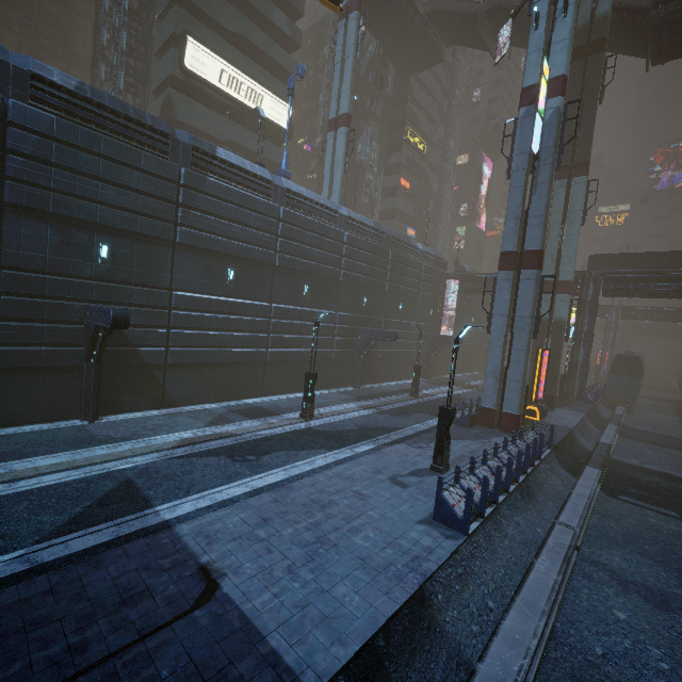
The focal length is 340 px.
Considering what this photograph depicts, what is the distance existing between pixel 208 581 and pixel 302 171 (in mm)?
52322

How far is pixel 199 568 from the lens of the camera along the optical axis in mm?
7008

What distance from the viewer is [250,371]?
20875 mm

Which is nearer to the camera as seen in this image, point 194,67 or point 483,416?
point 483,416

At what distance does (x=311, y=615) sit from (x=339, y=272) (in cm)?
2164

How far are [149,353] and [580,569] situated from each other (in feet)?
60.1

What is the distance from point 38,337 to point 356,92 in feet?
145

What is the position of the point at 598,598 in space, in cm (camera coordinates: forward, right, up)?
(880, 664, -664)

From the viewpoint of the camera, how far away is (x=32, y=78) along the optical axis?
12750mm

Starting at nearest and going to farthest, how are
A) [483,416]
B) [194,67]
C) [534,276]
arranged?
[534,276] < [483,416] < [194,67]

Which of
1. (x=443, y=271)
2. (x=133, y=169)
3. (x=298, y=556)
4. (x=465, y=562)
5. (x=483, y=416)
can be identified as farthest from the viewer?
(x=443, y=271)

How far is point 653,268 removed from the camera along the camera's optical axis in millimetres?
32781

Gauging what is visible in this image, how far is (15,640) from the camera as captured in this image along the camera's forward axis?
520cm

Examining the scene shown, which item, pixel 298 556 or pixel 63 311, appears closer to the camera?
pixel 298 556

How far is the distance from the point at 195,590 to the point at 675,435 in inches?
1437

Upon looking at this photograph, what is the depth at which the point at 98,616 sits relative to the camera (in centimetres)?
573

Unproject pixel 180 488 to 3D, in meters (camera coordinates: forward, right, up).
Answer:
(9.96, -4.68, -4.31)

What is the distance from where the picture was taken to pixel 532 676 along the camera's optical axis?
6383mm

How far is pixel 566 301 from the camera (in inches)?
1041

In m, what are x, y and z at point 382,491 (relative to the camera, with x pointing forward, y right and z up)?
(11.01, 1.32, -4.87)

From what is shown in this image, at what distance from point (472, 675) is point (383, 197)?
163 feet

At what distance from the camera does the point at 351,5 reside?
27.7 m

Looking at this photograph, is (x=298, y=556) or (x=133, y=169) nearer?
(x=298, y=556)
